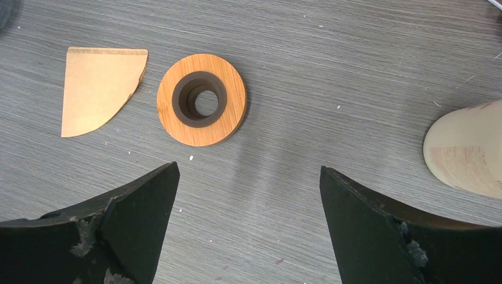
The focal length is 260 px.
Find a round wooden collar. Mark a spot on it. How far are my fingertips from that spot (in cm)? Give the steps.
Where the fingertips would meet: at (247, 171), depth ≈ 14.9 cm
Round wooden collar: at (203, 72), depth ≈ 27.2 cm
Ahead = object depth - fingertip depth = 27.2 - 14.9 = 12.3 cm
Right of the fingertips ≈ -4.9 cm
Down from the fingertips ≈ -9.2 cm
Straight-line distance = √(ahead² + right² + down²) = √(12.3² + (-4.9)² + (-9.2)²) = 16.1 cm
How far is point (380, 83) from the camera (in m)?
0.27
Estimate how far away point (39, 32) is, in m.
0.34
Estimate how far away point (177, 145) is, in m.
0.30
